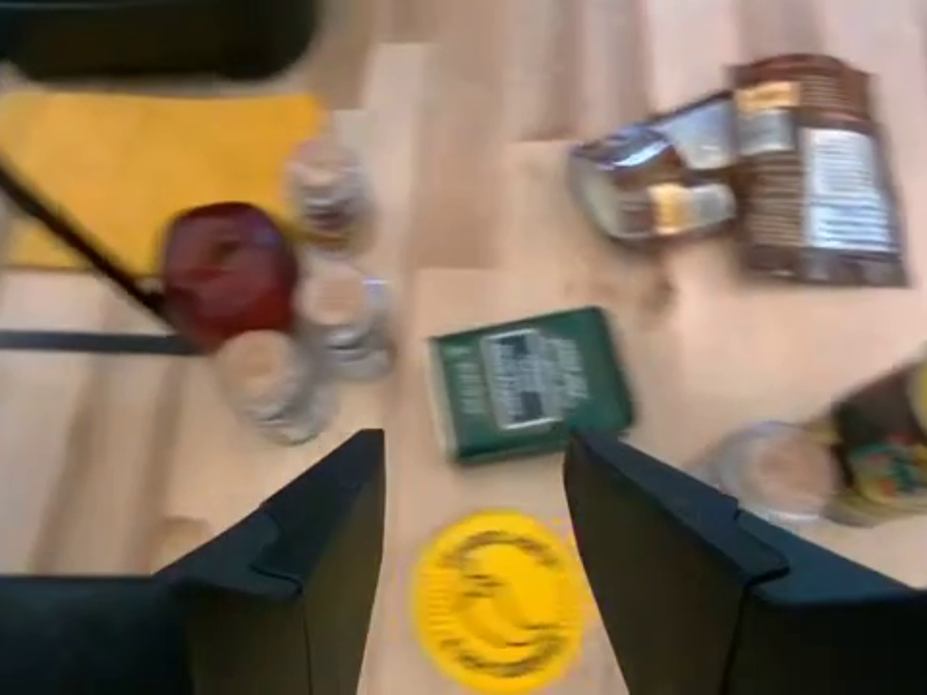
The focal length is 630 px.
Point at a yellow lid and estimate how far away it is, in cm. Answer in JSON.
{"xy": [499, 599], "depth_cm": 16.6}
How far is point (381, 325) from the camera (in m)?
0.283
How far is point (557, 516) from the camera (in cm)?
27.7
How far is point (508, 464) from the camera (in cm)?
28.8
